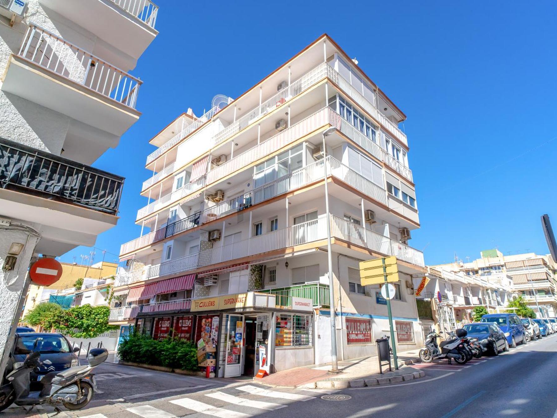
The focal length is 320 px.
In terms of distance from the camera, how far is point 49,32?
8098 millimetres

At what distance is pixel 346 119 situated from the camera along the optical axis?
63.8 ft

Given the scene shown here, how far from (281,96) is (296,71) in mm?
2155

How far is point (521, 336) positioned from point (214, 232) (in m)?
21.2

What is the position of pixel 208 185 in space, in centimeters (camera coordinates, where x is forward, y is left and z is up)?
(2383, 521, 175)

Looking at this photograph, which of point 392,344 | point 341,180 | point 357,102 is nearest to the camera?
point 392,344

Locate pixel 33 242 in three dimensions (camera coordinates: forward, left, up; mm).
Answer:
(7039, 5263, -725)

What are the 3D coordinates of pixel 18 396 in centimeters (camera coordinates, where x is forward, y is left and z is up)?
(648, 512, -369)

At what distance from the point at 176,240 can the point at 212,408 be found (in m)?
19.1

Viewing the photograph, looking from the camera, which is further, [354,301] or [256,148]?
[256,148]

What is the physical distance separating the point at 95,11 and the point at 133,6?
4.54 ft

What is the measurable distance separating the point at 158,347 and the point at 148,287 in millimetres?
10419

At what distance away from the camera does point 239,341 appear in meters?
13.5

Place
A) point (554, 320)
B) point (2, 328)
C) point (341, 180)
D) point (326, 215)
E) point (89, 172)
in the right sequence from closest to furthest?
point (2, 328), point (89, 172), point (326, 215), point (341, 180), point (554, 320)

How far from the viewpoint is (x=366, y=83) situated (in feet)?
75.6

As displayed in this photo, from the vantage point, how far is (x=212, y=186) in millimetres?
23520

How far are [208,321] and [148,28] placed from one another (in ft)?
37.1

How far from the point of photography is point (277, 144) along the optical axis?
20018mm

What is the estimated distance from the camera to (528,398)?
6.55 metres

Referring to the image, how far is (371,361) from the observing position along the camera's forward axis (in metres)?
13.7

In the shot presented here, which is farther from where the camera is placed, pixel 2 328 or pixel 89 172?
pixel 89 172

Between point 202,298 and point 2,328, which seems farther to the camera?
point 202,298

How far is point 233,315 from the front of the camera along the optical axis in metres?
13.5
